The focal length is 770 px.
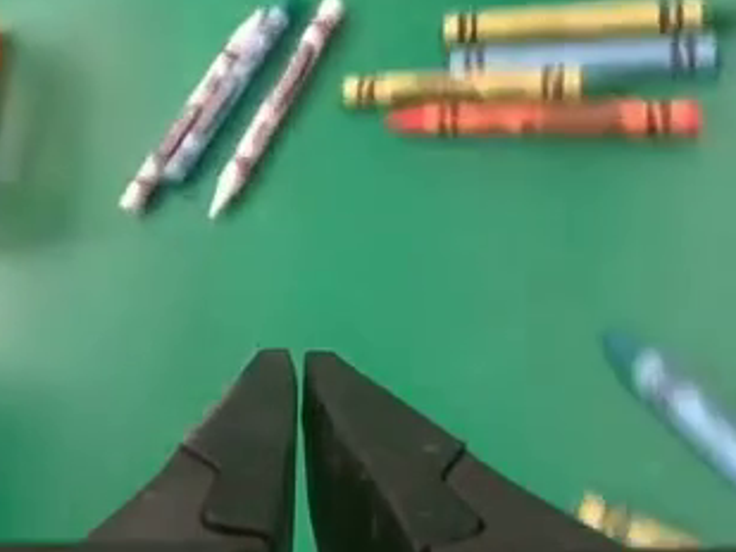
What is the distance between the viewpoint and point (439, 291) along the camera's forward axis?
9.66 inches

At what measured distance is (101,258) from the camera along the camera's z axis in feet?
0.933

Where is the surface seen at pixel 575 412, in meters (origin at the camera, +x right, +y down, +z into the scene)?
(0.055, 0.037, 0.224)

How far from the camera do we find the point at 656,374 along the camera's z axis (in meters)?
0.217

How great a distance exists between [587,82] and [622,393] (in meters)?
0.097

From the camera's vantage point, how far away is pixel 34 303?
0.286 metres

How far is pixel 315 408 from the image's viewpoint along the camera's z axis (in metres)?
0.090

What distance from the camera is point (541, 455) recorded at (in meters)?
0.223

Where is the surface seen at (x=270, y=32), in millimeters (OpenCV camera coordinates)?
(-38, -94, 291)

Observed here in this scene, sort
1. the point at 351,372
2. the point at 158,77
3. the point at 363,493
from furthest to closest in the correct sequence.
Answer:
1. the point at 158,77
2. the point at 351,372
3. the point at 363,493

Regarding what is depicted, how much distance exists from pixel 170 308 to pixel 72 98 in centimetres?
11.7

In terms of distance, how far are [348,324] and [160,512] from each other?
18.9 cm

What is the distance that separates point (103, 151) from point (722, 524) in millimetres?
242

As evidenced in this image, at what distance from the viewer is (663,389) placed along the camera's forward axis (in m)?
0.216

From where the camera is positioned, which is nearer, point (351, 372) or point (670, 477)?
point (351, 372)

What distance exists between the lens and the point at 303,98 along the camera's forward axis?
11.17 inches

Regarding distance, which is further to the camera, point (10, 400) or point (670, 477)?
point (10, 400)

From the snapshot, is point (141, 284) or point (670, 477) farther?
point (141, 284)

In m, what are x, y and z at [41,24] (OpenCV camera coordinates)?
(-0.154, -0.119, 0.340)

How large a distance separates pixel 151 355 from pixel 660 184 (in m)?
0.170

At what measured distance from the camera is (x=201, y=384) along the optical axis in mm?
256

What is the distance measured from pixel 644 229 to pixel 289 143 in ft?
0.391

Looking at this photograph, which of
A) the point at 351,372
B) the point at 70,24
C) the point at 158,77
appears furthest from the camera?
the point at 70,24
